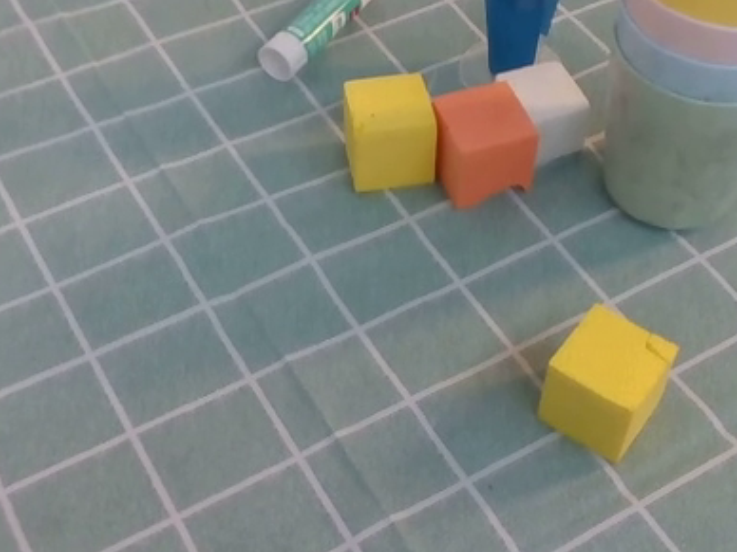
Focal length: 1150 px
What is the direct line distance between the point at [65, 444] and the white block at [548, 109] in cm? Number only.
Answer: 24.0
Which sits further from the lens, the white block at [548, 109] or the point at [291, 537]?
Answer: white block at [548, 109]
Roughly how far is the point at [291, 537] from the orange cube at [483, 141] in the actual scene in cm? Number only.
Answer: 17.9
Need to know how much deeper the orange cube at [483, 141] is than the point at [566, 501]. [cm] Number only.
Answer: 6.5
Checking: how far is the point at [59, 95] from the point at [88, 93] in cm? Number only.
Answer: 1.3
